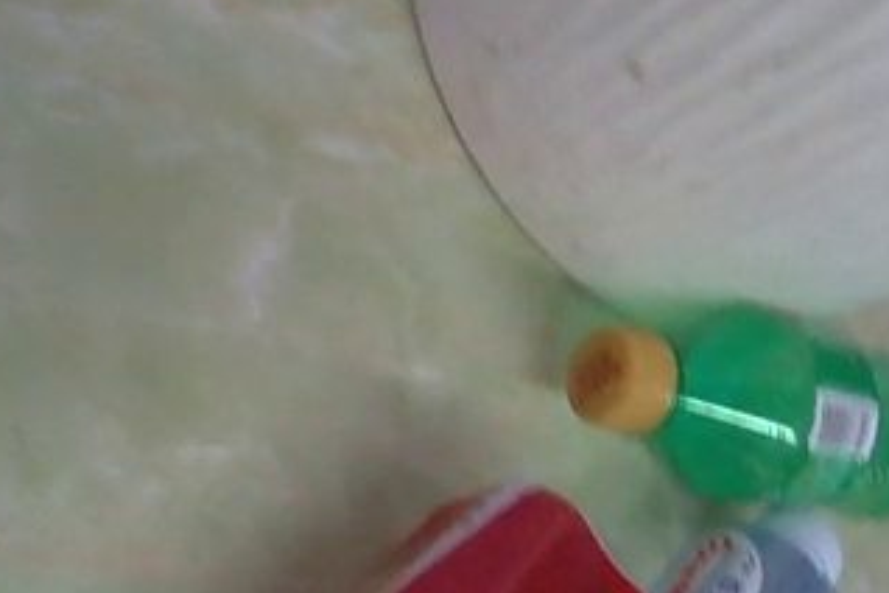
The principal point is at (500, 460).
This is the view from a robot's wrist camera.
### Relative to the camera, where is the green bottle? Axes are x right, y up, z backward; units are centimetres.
(7.8, 1.6, -32.4)

